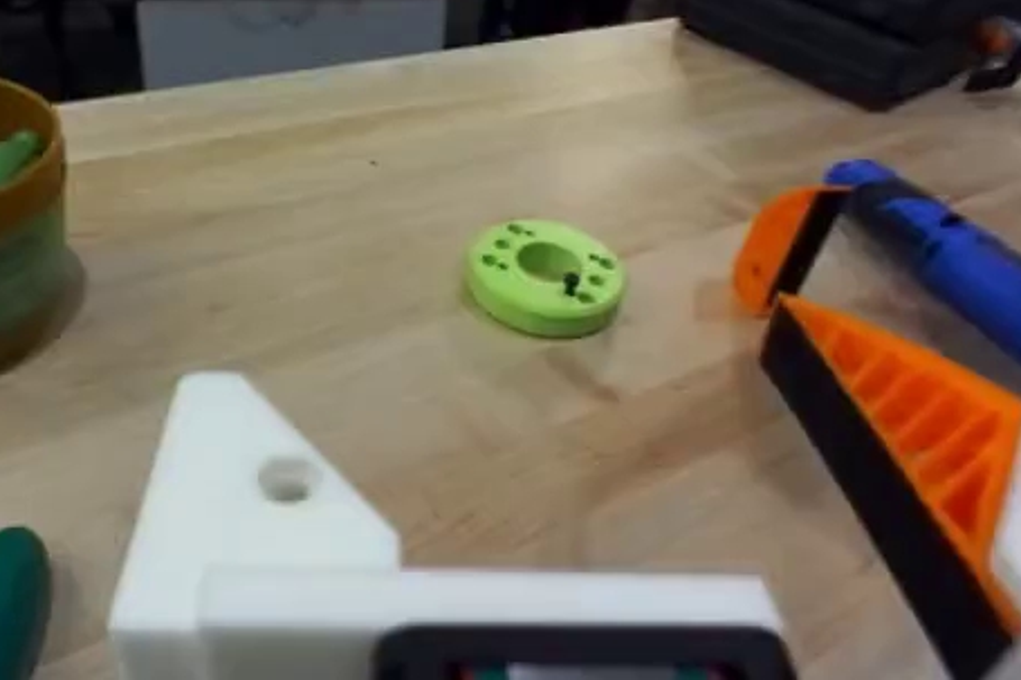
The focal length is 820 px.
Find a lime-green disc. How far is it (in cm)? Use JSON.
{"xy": [544, 274], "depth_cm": 48.7}
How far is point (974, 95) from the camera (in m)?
0.79
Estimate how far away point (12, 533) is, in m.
0.29
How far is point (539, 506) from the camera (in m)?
0.36
